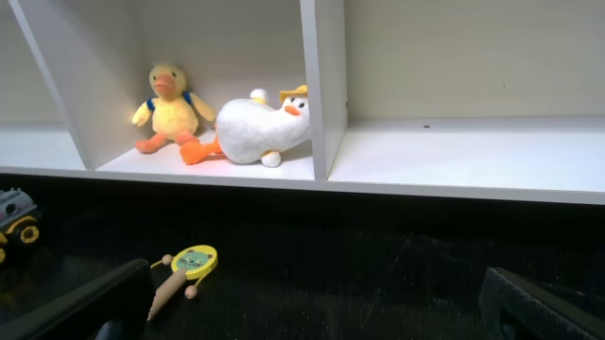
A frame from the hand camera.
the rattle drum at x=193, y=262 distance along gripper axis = 18 cm
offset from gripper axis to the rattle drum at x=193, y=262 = Left: 12 cm, then down: 17 cm
